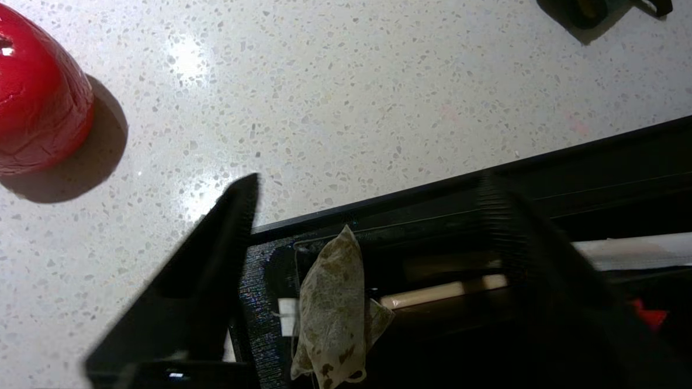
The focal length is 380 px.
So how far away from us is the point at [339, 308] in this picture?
10.2 centimetres or so.

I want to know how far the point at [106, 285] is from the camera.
19.9 centimetres or so.

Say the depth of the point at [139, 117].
22.2 centimetres.

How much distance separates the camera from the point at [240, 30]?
It's about 24.1 centimetres away.

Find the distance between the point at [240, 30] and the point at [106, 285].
Best guess: 17.2 centimetres.

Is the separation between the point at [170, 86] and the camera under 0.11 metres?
no

